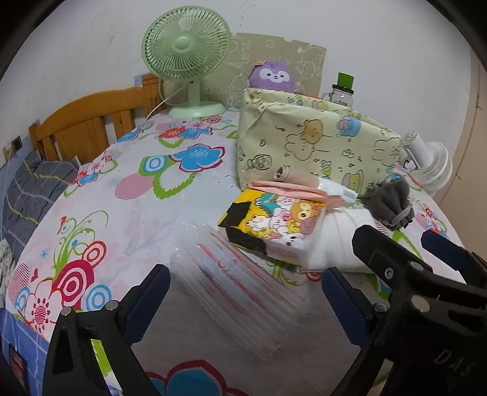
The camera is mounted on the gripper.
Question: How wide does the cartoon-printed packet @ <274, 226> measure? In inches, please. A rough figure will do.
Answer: 2 in

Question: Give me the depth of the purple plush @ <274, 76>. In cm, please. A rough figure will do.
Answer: 45 cm

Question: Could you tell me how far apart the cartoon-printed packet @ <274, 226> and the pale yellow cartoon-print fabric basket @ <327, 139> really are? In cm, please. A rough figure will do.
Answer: 10 cm

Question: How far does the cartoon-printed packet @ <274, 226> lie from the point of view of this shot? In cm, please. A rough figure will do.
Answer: 13 cm

